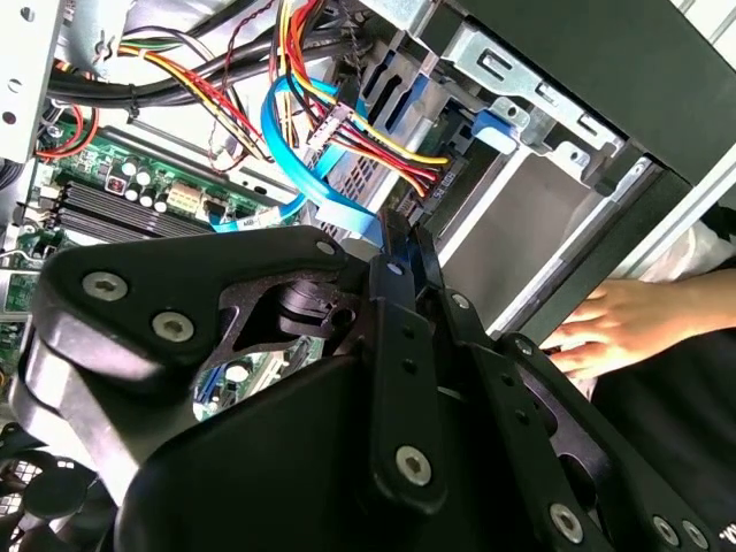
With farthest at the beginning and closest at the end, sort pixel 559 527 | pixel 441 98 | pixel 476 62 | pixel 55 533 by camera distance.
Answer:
pixel 55 533, pixel 441 98, pixel 476 62, pixel 559 527

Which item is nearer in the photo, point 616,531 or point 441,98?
point 616,531

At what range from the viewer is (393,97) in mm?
212

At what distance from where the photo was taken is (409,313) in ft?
0.332

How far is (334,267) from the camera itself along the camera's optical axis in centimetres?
11.0

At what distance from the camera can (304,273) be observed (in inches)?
4.08

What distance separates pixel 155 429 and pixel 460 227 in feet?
0.502

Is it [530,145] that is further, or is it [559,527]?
[530,145]

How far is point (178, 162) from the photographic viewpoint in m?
0.297

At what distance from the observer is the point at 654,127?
0.162 m

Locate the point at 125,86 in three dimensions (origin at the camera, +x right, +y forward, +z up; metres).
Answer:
(-0.121, 0.226, 0.094)

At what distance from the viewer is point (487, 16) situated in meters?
0.131

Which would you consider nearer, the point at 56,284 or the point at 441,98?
the point at 56,284

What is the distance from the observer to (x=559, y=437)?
0.106 m

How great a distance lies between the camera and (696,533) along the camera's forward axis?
82mm

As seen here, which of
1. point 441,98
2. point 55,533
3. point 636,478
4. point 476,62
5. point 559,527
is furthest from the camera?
point 55,533

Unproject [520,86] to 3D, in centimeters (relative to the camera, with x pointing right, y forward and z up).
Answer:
(5.1, 14.8, 6.1)

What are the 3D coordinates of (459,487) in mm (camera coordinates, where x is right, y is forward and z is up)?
(15, 74, -35)

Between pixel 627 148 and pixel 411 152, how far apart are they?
8.3 centimetres

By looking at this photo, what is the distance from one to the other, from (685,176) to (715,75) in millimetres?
38

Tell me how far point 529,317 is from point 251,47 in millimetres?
183

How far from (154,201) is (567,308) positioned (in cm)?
25.5

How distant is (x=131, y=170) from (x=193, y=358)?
10.09 inches
